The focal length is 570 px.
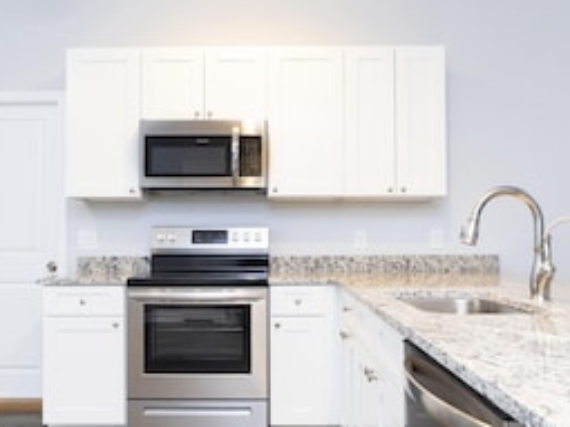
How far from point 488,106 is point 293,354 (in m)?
2.02

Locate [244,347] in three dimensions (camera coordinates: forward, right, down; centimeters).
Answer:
(303, -22, 72)

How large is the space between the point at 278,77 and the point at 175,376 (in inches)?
70.7

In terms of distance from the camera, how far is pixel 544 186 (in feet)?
12.1

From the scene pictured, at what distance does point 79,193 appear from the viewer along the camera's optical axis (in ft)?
10.9

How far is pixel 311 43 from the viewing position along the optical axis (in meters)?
3.67

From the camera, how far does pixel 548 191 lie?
3.68m

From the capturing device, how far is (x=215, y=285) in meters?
3.05

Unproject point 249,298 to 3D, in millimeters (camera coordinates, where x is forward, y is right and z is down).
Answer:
(3030, -196, 459)

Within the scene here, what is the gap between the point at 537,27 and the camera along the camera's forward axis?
12.2 ft

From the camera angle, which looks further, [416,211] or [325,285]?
[416,211]

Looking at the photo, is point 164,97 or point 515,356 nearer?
point 515,356

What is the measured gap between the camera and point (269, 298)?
306 centimetres

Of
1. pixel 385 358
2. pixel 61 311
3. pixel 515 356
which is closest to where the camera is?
pixel 515 356

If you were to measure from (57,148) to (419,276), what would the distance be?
8.23 ft

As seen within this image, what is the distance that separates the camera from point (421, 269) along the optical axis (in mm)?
3574

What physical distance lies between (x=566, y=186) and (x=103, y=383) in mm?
3063

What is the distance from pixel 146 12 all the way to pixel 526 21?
2452 mm

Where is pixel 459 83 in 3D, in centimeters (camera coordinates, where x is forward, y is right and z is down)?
(367, 111, -83)

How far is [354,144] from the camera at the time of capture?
3.35 m

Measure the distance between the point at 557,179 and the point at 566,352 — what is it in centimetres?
286

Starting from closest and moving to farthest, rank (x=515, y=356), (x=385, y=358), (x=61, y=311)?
(x=515, y=356) < (x=385, y=358) < (x=61, y=311)

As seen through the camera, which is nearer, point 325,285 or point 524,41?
point 325,285
